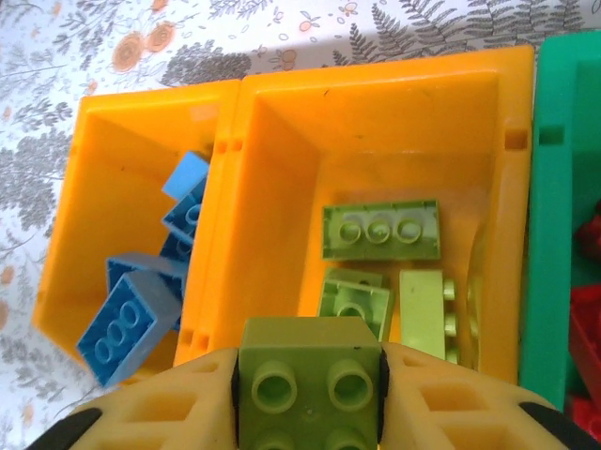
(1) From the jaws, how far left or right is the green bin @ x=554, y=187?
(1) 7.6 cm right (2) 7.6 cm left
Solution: (1) 7.6 cm right
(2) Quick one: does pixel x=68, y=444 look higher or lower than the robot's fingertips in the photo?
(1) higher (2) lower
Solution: (2) lower
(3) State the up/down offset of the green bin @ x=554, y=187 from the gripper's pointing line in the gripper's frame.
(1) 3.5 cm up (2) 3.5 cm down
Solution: (1) 3.5 cm up
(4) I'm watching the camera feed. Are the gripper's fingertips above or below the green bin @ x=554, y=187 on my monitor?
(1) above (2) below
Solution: (2) below
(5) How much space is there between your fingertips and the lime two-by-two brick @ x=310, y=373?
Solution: 1.3 cm
